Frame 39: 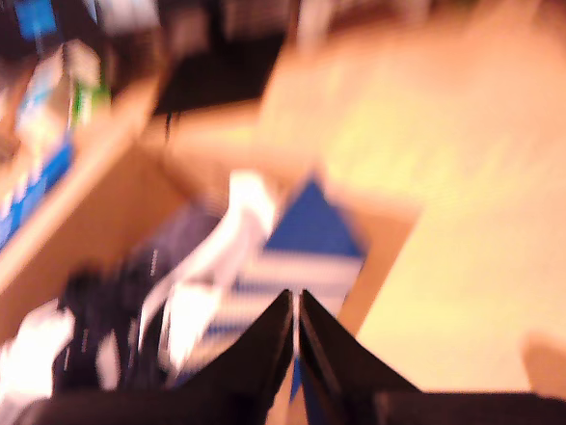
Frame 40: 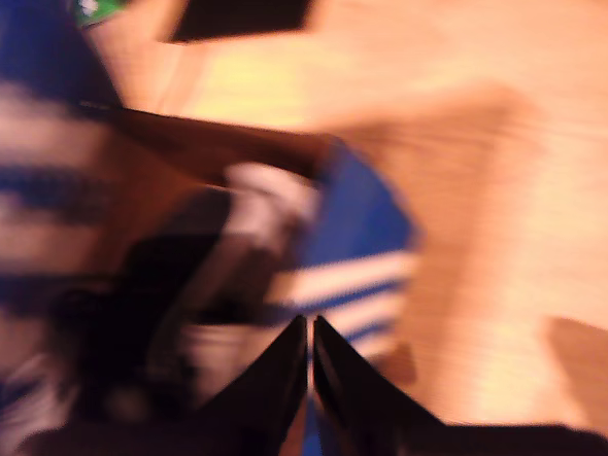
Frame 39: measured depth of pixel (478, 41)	39.6cm
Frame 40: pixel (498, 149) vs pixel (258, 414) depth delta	21.3cm
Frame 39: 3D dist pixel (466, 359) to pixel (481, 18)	32.1cm
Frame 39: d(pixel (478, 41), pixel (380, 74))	9.0cm
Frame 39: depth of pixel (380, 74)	42.8cm
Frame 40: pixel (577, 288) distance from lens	24.4cm
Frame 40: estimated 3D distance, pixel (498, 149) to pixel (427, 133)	4.9cm
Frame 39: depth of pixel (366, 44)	46.5cm
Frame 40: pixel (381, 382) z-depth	9.2cm
